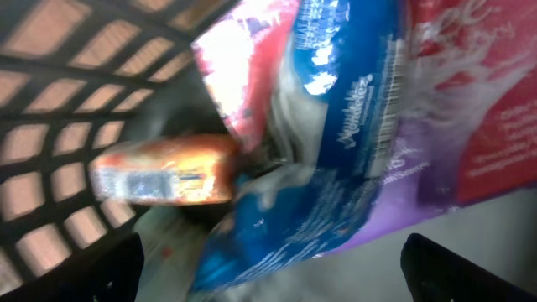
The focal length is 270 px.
If the end effector wanted to touch the barcoded blue packet at (303, 206), how should it shift along each of its own axes? Roughly is fine. About 1 centimeter to the right, 2 centimeters up and 0 centimeters back.
Relative to my fingertips, how far to the side is the barcode at (384, 135)? Roughly is fine. My estimate is 3 centimeters to the right.
